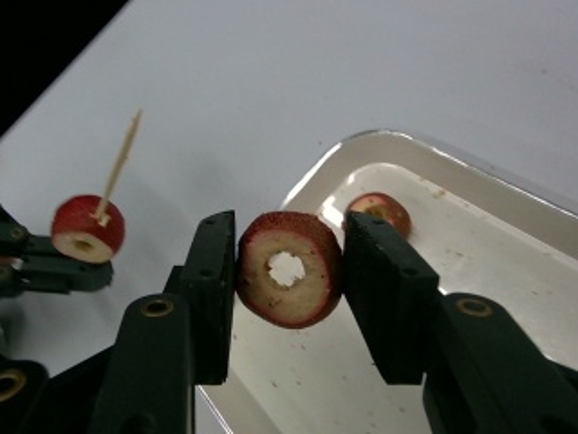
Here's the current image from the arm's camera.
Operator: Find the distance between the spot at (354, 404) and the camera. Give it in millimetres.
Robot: 163 mm or so.
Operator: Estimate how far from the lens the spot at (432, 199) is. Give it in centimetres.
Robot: I'd say 18.6 cm.
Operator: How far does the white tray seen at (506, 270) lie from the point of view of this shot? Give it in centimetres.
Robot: Somewhere near 16.3 cm.
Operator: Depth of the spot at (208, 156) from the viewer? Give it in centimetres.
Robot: About 25.8 cm.
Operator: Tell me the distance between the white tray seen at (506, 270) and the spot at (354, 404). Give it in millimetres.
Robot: approx 81 mm
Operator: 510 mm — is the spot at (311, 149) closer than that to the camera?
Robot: yes
